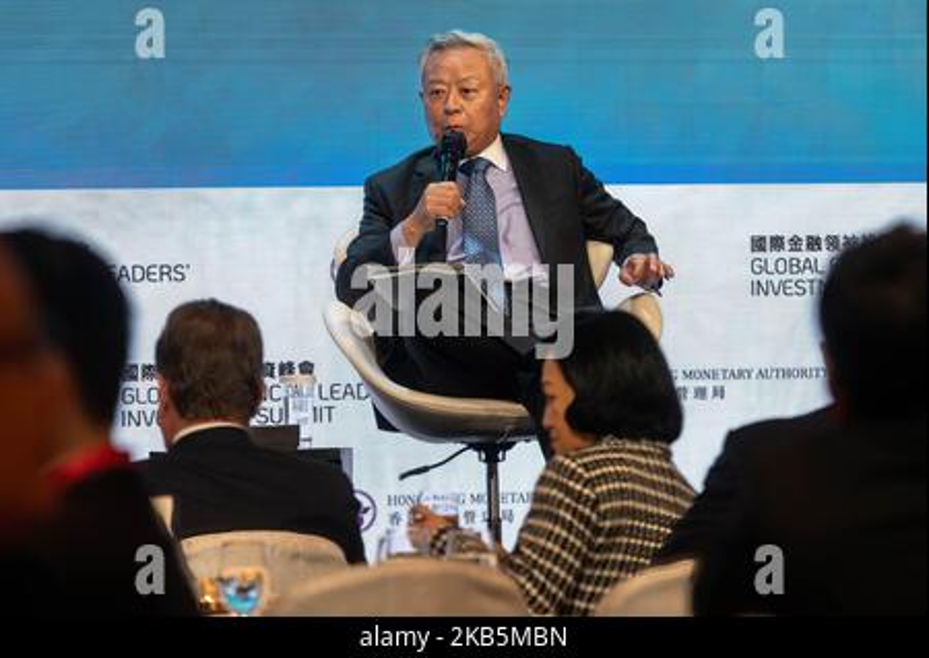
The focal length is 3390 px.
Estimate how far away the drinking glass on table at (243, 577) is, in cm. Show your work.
Opposite edges: (244, 540), (244, 615)
Real size ≈ 11.2 cm
Apparent size = 615 - 540 = 75 px
Depth = focal length · real size / apparent size = 3390 · 11.2 / 75 = 506.2 cm
